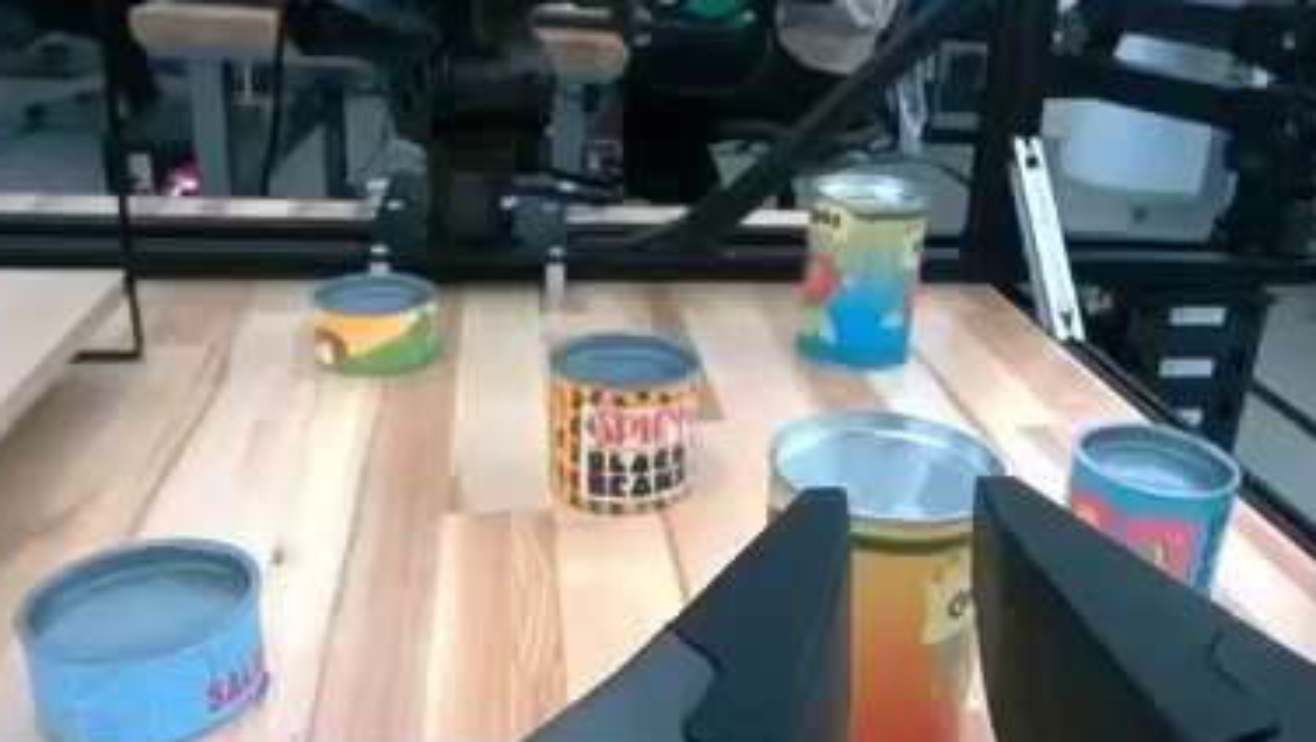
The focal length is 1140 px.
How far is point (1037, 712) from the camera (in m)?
0.08
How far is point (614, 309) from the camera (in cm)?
71.7
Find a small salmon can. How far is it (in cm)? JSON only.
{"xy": [376, 306], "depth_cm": 59.3}
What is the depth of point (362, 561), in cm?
43.0
